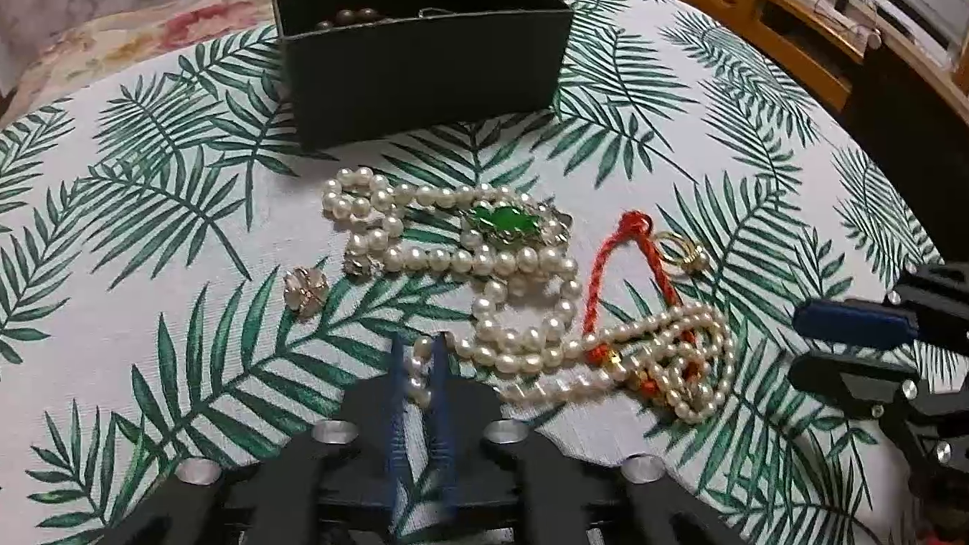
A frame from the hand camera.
How wide do my fingers need to spread to hold the small brooch (centimeters)? Tell me briefly.

About 1.5 cm, judging by the image.

Depth estimate for the palm-print tablecloth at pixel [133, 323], please. Report lengths in centimeters. Tell me briefly.

Close to 13.3 cm.

I'm trying to figure out if the small brooch or the black box is closer to the camera. Which? Tell me briefly.

The small brooch sits closer.

Estimate depth: the green pendant. Report lengths in centimeters. Tell me briefly.

14.9 cm or so.

